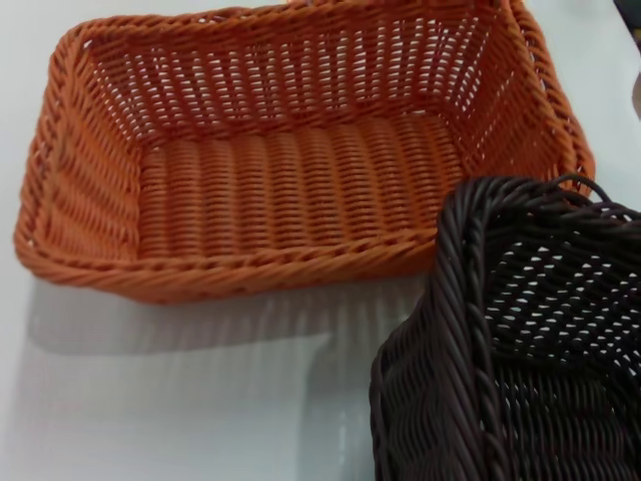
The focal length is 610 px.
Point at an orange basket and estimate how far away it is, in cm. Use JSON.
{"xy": [232, 150], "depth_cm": 45.1}
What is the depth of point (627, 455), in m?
0.318
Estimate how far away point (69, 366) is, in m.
0.364
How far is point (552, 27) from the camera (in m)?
0.509
